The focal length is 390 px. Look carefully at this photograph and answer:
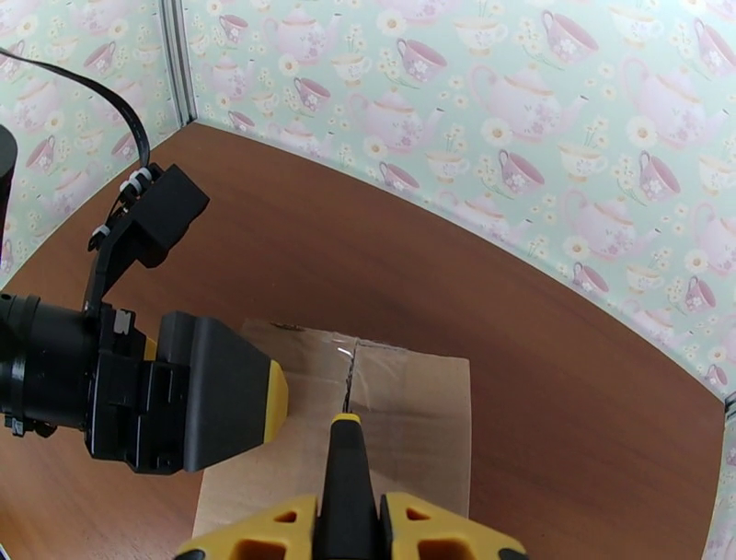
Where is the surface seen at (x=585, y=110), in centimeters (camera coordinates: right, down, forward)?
(25.9, -22.1, 32.6)

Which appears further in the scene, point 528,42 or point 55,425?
point 528,42

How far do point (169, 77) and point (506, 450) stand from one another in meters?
0.81

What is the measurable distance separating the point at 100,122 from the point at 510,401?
75.6cm

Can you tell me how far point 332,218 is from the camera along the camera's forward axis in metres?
0.50

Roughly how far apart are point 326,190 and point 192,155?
0.824ft

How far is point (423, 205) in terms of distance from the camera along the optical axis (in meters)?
0.56

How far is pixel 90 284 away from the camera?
0.15 meters

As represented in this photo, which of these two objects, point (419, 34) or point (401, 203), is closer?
point (419, 34)

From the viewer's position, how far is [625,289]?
447 mm

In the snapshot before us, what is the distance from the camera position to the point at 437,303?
1.421 feet

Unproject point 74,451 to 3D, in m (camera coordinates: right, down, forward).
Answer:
(-0.294, 0.150, 0.298)

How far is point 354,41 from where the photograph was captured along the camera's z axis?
16.38 inches

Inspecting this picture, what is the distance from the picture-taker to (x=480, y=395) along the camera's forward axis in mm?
375

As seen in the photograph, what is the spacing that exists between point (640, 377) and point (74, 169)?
94.3cm

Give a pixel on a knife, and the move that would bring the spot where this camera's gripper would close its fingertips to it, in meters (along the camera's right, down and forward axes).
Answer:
(348, 470), offset (-0.004, -0.010, -0.001)

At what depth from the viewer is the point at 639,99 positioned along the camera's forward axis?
10.67 inches

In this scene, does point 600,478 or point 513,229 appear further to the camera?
point 513,229
